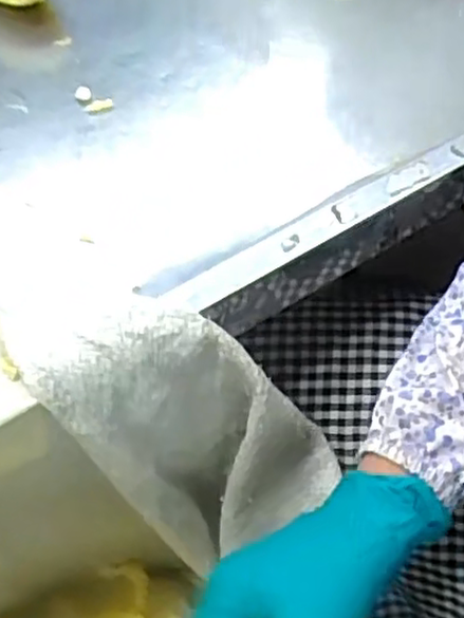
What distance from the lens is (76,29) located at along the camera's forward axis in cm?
54.3

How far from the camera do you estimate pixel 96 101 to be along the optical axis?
0.497 m

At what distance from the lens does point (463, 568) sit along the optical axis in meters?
0.442

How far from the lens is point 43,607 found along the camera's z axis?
596 mm

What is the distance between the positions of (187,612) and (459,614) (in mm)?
210

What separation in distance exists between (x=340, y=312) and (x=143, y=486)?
0.178 metres

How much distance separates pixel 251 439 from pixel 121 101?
0.239m

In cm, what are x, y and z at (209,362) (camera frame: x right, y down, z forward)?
(-1.1, 2.7, 37.4)

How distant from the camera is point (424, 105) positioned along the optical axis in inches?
22.65

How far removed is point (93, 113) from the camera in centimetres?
49.3

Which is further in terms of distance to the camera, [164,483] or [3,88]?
[3,88]

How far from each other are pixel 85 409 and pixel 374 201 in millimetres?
185

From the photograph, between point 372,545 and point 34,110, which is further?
point 34,110

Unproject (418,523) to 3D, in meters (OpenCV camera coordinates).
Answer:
(0.086, 0.099, 0.335)

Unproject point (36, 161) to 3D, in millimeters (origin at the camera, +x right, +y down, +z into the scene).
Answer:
(-117, -89, 472)

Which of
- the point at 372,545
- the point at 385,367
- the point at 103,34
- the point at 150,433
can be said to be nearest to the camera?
the point at 372,545

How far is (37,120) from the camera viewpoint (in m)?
0.490

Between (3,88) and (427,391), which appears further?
(3,88)

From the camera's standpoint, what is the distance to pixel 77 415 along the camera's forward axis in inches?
13.90

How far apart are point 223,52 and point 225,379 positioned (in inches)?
9.44

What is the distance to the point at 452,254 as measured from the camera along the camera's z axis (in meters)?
0.541

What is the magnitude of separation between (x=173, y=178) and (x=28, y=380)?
7.09 inches

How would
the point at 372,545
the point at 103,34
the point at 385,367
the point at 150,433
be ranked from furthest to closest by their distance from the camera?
the point at 103,34
the point at 385,367
the point at 150,433
the point at 372,545
